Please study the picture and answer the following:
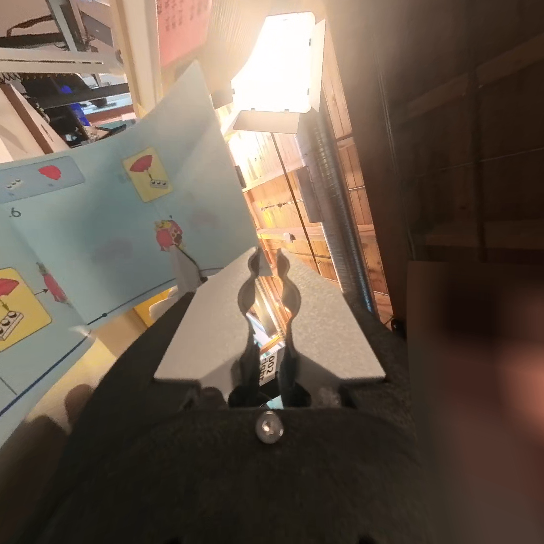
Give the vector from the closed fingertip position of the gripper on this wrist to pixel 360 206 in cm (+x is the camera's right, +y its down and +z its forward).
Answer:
(131.5, -96.0, 322.8)

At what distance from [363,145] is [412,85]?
63.4 centimetres

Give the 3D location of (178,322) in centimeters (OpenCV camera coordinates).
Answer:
(-3.3, 1.8, 8.1)

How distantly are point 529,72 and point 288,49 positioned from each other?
7.179 feet

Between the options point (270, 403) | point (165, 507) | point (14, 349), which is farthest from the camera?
point (270, 403)

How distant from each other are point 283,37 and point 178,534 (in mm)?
874

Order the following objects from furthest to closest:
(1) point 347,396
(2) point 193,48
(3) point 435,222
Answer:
(3) point 435,222, (2) point 193,48, (1) point 347,396

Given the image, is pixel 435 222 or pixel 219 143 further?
pixel 435 222

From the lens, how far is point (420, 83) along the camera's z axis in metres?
2.107

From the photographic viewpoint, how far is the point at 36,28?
6.796ft

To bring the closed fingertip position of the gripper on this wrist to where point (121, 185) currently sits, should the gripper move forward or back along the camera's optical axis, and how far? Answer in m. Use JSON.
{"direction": "forward", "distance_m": 0.023}

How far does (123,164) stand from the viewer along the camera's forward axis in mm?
174

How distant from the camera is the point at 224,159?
0.499 feet

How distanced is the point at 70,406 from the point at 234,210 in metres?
0.152

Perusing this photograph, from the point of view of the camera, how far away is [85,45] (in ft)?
5.528

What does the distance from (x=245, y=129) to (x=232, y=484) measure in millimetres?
887

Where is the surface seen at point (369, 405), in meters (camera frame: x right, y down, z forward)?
(0.025, 0.034, 0.058)

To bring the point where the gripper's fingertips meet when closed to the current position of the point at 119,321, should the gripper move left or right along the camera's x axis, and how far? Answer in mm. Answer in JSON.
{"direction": "left", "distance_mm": 194}

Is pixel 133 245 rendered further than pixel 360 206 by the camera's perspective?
No

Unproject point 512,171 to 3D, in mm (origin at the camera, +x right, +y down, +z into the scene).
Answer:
(2018, -840, 1914)

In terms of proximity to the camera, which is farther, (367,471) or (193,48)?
(193,48)

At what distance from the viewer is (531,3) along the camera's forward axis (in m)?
1.475

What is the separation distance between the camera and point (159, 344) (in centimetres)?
7.3

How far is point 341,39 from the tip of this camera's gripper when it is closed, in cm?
278.8

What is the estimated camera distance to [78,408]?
0.134 meters

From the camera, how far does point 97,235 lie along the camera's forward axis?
17.4 centimetres

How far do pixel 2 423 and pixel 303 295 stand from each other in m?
0.122
